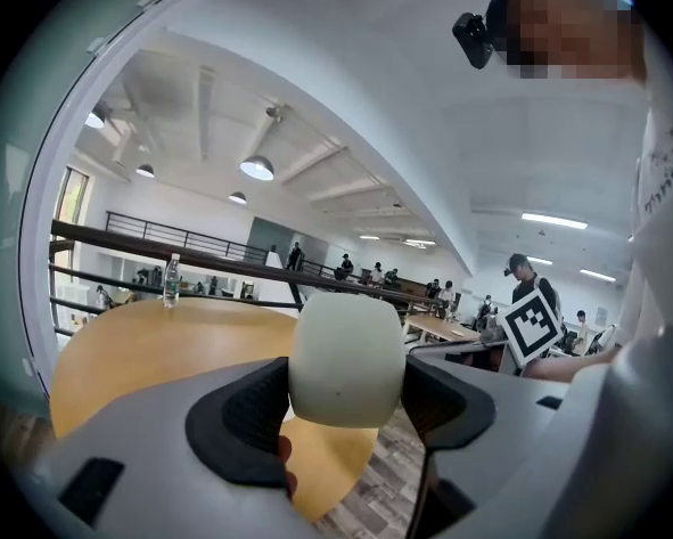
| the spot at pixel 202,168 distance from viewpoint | 429 centimeters |
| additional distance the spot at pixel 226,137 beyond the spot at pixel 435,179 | 128 centimeters |
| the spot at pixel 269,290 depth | 510 centimeters |
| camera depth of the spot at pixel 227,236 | 540 centimeters |
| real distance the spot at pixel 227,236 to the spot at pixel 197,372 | 627 centimeters |
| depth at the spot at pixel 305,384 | 8 centimeters |
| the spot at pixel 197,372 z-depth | 34 centimeters |
